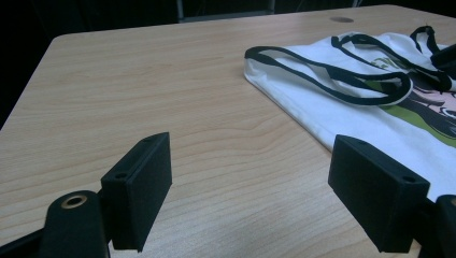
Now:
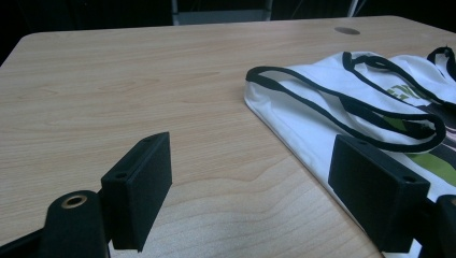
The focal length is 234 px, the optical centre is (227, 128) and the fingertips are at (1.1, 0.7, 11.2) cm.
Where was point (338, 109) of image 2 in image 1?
[324, 77]
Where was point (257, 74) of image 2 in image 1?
[255, 53]
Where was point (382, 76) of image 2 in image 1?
[368, 52]
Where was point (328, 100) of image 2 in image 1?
[316, 71]
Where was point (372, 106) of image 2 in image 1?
[353, 72]
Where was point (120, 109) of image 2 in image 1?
[141, 86]
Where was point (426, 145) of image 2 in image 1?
[395, 97]
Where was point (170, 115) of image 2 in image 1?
[182, 89]
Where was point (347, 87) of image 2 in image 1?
[334, 60]
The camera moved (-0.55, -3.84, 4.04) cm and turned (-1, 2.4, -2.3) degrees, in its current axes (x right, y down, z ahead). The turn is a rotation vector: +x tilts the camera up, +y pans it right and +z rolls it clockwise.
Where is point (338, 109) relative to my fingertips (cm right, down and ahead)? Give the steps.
In image 1: (324, 77)
Lens distortion: small
With the camera's turn undone = (324, 77) rotated by (1, -2.4, 2.3) degrees = (315, 77)
Parallax in y = 77 - 109 = -32 px
Pixels from centre = 77 - 128 = -51 px
Depth = (focal length * move down - pixels from centre * move ahead) / parallax = (234 * (-3.84) - (-51) * 4.04) / (-32) = (-898.56 - (-206.04)) / (-32) = -692.52 / (-32) = 21.6 cm
Right of the camera = (x - centre x) * depth / focal length = (338 - 227) * 21.6 / 234 = 10.2 cm
Down from the camera = (y - centre y) * depth / focal length = (109 - 128) * 21.6 / 234 = -1.8 cm
Offset = (right, down, depth) - fingertips = (10.2, -1.8, 21.6) - (1.1, 0.7, 11.2) = (9.1, -2.5, 10.4) cm
Between the fingers? no
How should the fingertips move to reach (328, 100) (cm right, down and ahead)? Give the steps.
In image 1: (316, 71)
Lens distortion: small
With the camera's turn undone = (316, 71) rotated by (1, -2.4, 2.3) degrees = (308, 71)
Parallax in y = 71 - 100 = -29 px
Pixels from centre = 71 - 128 = -57 px
Depth = (focal length * move down - pixels from centre * move ahead) / parallax = (234 * (-3.84) - (-57) * 4.04) / (-29) = (-898.56 - (-230.28)) / (-29) = -668.28 / (-29) = 23.0 cm
Right of the camera = (x - centre x) * depth / focal length = (328 - 227) * 23.0 / 234 = 9.9 cm
Down from the camera = (y - centre y) * depth / focal length = (100 - 128) * 23.0 / 234 = -2.8 cm
Offset = (right, down, depth) - fingertips = (9.9, -2.8, 23.0) - (1.1, 0.7, 11.2) = (8.8, -3.5, 11.8) cm
Between the fingers? no
